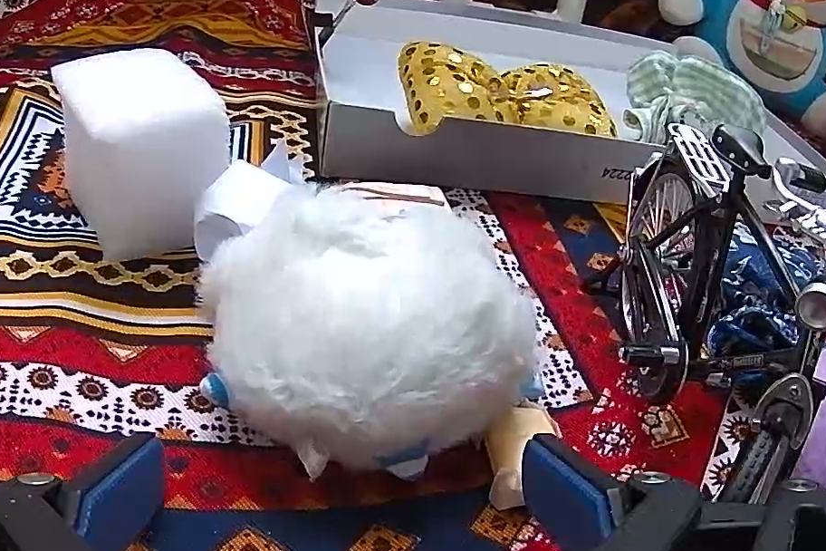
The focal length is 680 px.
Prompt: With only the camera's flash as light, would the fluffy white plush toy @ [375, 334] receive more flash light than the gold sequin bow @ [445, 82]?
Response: yes

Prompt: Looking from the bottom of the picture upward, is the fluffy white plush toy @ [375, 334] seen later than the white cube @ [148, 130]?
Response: no

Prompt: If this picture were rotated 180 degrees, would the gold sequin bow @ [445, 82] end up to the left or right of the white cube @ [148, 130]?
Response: left

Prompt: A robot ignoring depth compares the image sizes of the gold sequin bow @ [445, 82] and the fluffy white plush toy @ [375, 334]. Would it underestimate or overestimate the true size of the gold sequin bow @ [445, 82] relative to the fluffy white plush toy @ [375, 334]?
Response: underestimate

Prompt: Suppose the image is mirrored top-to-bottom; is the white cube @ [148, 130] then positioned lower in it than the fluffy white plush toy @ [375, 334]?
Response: yes

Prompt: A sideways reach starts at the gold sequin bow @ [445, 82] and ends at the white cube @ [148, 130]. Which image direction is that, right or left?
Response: left

